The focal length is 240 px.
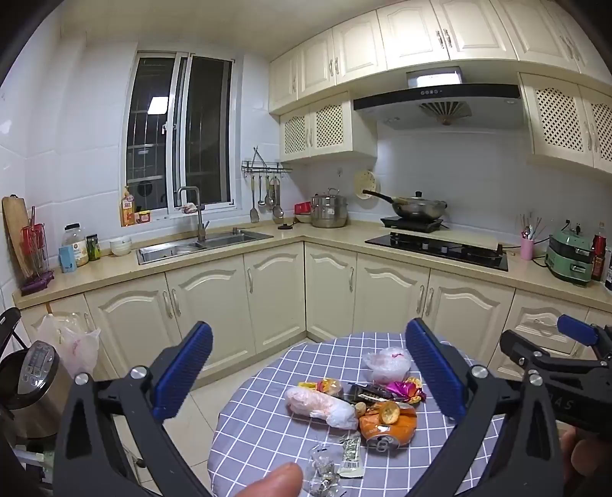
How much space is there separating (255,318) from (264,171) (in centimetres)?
118.3

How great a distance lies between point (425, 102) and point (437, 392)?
120.5 centimetres

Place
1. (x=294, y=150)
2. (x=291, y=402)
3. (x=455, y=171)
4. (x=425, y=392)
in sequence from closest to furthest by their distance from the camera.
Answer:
(x=291, y=402) → (x=425, y=392) → (x=455, y=171) → (x=294, y=150)

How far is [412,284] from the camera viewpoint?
100.1 centimetres

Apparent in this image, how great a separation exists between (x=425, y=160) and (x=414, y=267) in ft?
2.65

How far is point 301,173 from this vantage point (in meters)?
2.09

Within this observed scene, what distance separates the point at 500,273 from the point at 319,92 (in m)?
1.50

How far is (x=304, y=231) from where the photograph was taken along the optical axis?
1.63m

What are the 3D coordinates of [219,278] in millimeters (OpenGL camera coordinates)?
(-448, -119, -1137)

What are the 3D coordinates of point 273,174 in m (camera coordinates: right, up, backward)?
(-0.291, 0.684, -1.891)

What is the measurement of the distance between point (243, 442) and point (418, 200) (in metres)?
1.23

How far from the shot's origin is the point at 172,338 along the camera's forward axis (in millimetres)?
990

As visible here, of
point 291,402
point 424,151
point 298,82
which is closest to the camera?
point 291,402

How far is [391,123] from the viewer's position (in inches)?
51.57

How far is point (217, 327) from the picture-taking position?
1165 mm

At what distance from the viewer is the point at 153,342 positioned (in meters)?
0.92

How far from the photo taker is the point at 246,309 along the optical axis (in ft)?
4.19

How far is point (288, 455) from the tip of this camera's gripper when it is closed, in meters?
0.29

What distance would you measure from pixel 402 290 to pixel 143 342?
128.3 cm

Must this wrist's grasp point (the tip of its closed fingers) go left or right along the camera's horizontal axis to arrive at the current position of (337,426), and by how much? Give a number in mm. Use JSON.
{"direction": "right", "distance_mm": 45}

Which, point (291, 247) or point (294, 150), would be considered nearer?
point (291, 247)

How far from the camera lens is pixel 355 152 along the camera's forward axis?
4.789ft

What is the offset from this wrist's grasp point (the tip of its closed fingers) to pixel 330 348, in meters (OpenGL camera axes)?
(0.054, -0.187, -0.396)

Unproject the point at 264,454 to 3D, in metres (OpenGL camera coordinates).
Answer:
(-0.066, -0.299, -0.255)

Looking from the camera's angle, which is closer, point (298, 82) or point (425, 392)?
point (425, 392)

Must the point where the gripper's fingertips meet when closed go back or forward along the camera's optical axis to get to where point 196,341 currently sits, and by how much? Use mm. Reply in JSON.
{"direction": "back", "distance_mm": 36}

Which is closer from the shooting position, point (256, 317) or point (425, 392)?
point (425, 392)
